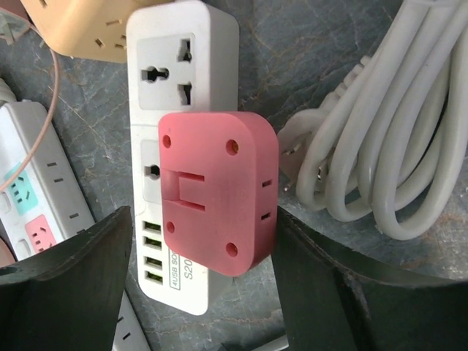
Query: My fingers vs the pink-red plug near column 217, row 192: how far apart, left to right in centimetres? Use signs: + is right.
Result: 0.7
